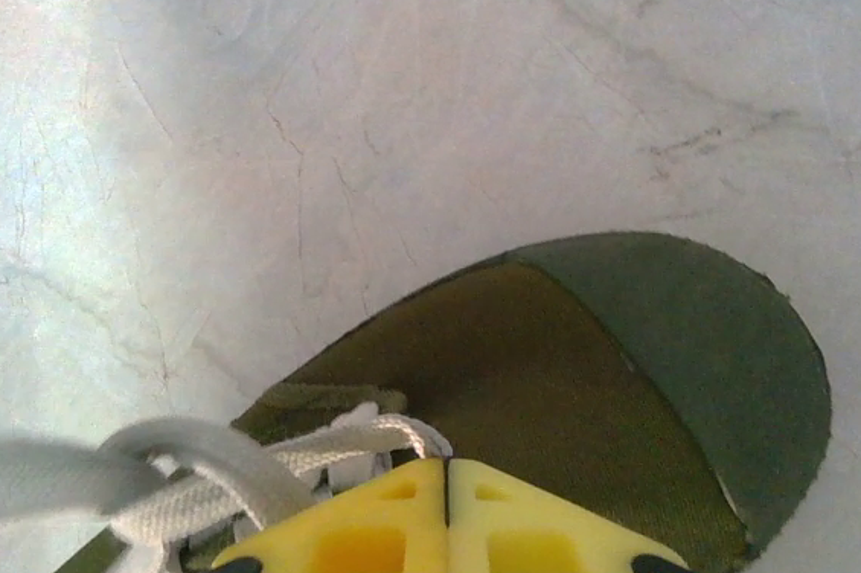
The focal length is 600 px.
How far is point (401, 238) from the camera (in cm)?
21.6
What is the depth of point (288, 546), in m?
0.07
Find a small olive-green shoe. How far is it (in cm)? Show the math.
Location: (634, 374)
Edges: (382, 312), (824, 452)
Size in the image = sqrt((824 - 382)^2 + (452 - 312)^2) = 464 px
True size ≈ 11.1 cm
Depth = focal length * true size / size in the image = 600 * 11.1 / 464 = 14.4 cm
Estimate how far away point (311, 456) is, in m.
0.12
